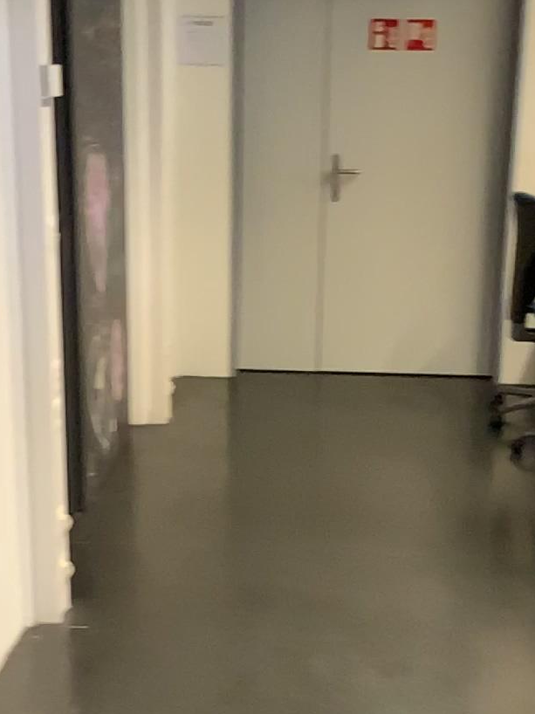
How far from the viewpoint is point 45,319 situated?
3.90 meters

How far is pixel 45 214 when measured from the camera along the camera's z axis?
3.85m

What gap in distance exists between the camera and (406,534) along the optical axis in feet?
15.2

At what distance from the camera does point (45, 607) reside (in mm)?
3895
